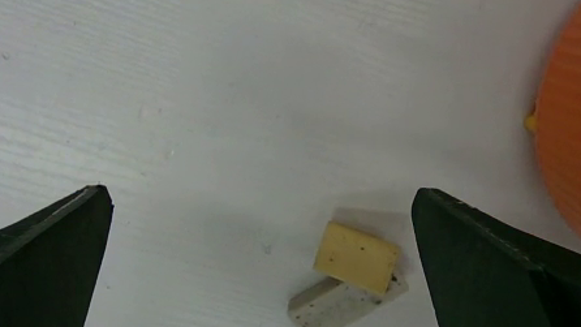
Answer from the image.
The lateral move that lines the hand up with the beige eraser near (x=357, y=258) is four centimetres right.
